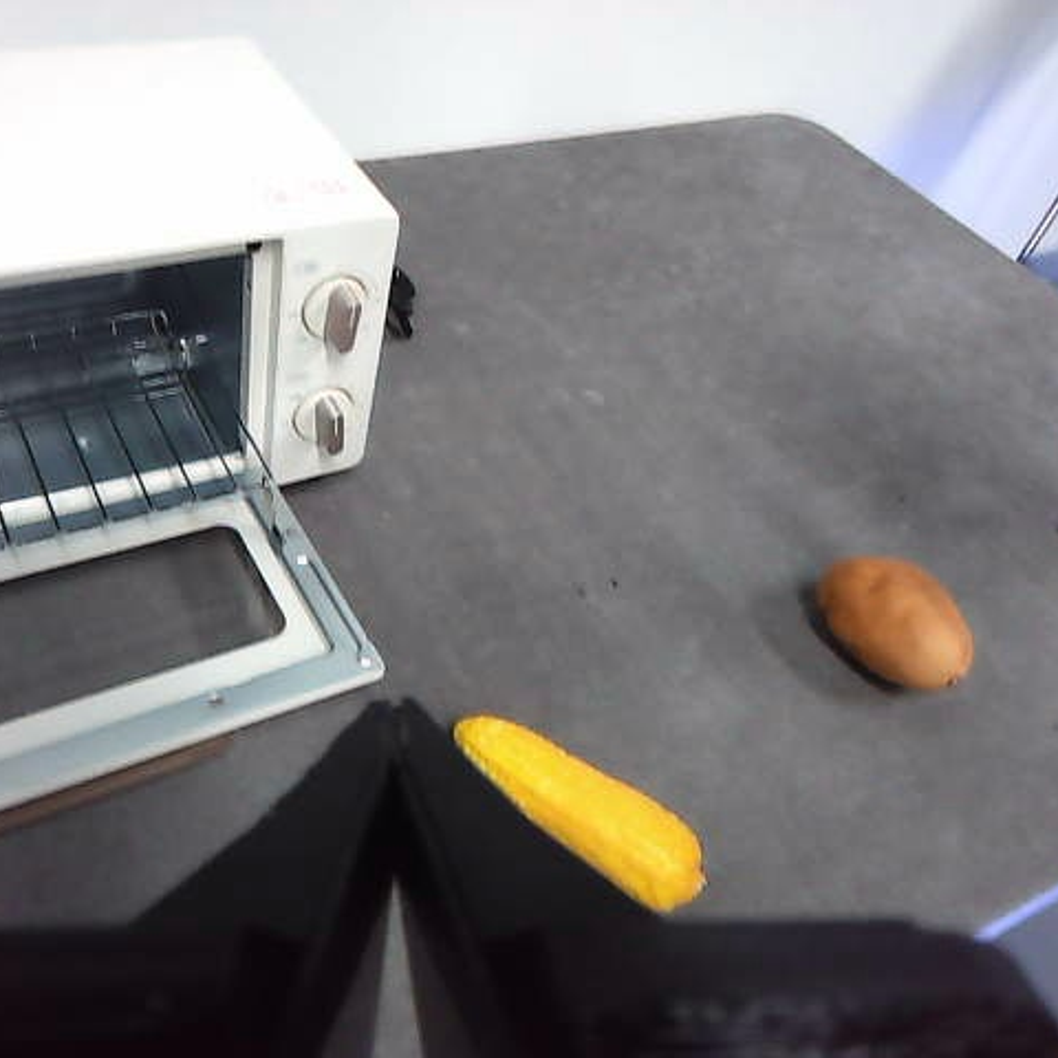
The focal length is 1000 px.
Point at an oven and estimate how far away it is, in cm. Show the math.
Position in the image: (1, 157)
Edges: (11, 56), (60, 795)
Apparent size = √((60 − 11)² + (795 − 56)²) = 741 px
True size ≈ 38.3 cm
Depth = focal length × true size / apparent size = 1000 × 38.3 / 741 = 51.7 cm
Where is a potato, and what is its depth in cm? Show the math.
Position in the image: (895, 622)
Edges: (857, 668), (932, 575)
Apparent size = √((932 − 857)² + (668 − 575)²) = 119 px
True size ≈ 6.9 cm
Depth = focal length × true size / apparent size = 1000 × 6.9 / 119 = 58.0 cm
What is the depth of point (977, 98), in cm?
130.2
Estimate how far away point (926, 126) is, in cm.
130.1
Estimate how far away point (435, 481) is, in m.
0.664
